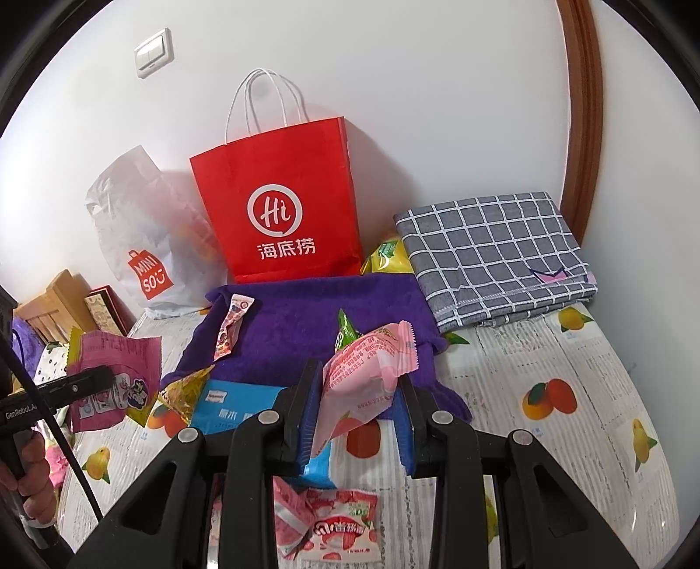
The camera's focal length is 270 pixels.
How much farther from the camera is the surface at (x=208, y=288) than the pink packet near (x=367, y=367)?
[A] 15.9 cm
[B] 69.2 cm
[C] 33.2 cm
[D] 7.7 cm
[C] 33.2 cm
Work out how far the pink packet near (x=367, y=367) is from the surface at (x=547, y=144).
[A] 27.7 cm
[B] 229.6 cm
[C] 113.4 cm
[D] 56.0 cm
[D] 56.0 cm
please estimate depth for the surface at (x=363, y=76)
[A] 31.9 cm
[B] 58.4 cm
[A] 31.9 cm
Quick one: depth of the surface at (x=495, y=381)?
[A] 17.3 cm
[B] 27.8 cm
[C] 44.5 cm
[B] 27.8 cm
